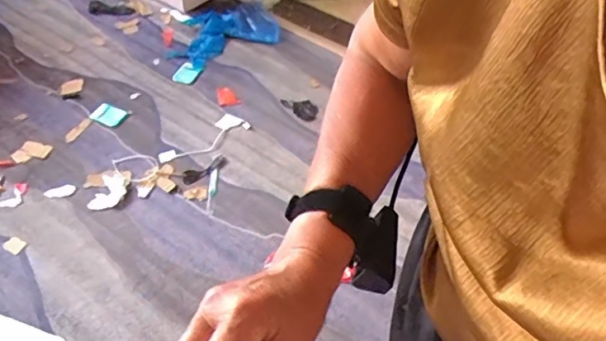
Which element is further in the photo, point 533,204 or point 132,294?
point 132,294

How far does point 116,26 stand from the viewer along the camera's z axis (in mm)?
2087

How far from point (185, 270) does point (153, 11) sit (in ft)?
4.173

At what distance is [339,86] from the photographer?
1.448 feet

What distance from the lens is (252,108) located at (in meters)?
1.802

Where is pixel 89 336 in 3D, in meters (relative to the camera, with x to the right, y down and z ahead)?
(-0.497, 0.387, 1.250)

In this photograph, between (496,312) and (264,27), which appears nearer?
(496,312)

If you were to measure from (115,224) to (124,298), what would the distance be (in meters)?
0.223

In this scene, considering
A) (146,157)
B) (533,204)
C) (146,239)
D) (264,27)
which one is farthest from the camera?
(264,27)

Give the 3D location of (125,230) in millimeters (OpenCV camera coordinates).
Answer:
(-480, 162, 1437)

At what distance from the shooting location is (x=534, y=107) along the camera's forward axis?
21.3cm

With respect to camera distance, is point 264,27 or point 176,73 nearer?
point 176,73

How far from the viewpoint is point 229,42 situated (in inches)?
80.73

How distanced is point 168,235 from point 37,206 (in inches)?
14.68

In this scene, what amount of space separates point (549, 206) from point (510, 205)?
0.017 m

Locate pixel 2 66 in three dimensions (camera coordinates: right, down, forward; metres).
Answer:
(-1.009, -0.352, 1.792)

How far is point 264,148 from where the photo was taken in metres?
1.657

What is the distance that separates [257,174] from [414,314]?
109.2 cm

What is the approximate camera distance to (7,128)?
65.09 inches

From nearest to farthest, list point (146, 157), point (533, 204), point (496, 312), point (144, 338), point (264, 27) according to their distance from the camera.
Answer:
point (533, 204)
point (496, 312)
point (144, 338)
point (146, 157)
point (264, 27)

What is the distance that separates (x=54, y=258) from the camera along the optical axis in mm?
1383

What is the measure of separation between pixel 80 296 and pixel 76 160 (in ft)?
1.493

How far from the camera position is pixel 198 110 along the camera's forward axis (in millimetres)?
1795
